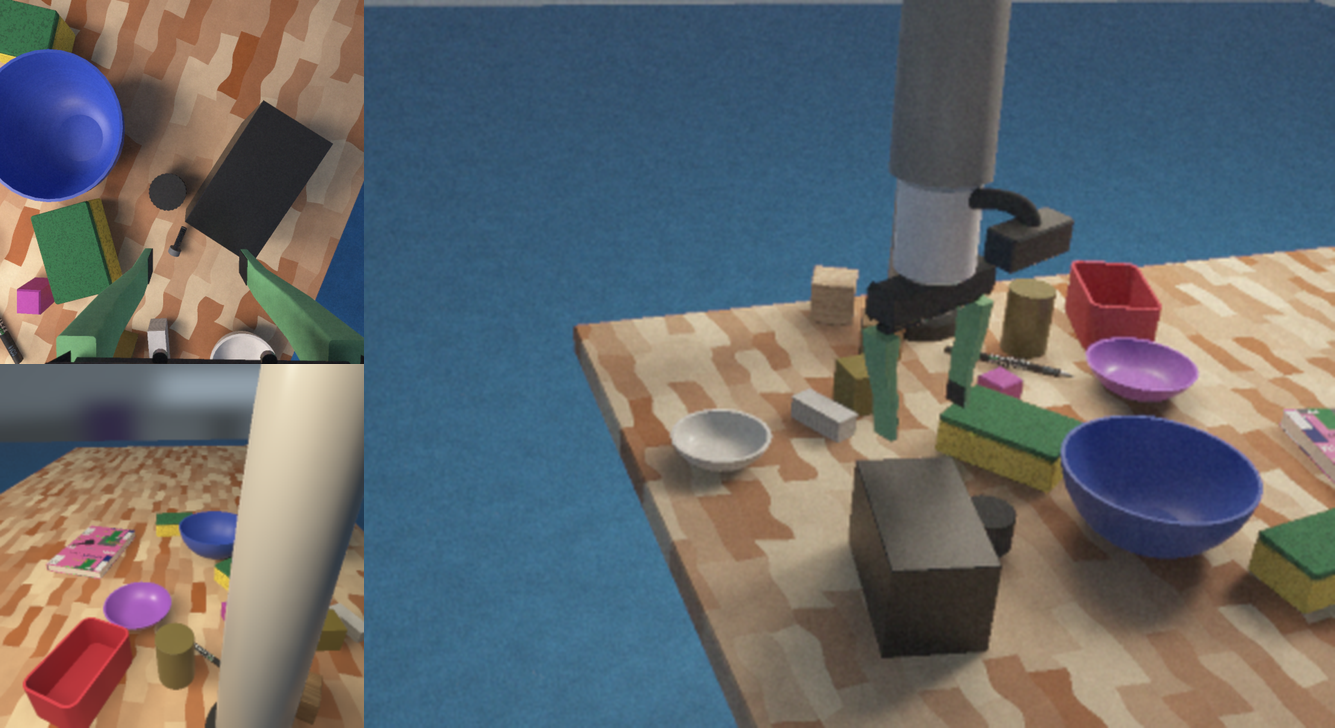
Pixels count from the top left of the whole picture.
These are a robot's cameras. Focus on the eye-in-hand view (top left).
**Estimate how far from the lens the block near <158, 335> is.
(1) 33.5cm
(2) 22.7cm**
2

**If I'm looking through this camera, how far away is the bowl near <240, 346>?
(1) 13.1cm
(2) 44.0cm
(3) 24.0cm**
3

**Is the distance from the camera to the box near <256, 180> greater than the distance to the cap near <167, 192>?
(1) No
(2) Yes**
1

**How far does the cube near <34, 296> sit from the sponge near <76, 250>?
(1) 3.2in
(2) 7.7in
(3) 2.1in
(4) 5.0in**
1

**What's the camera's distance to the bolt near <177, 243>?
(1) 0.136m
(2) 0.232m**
2

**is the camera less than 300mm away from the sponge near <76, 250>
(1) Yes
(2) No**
1

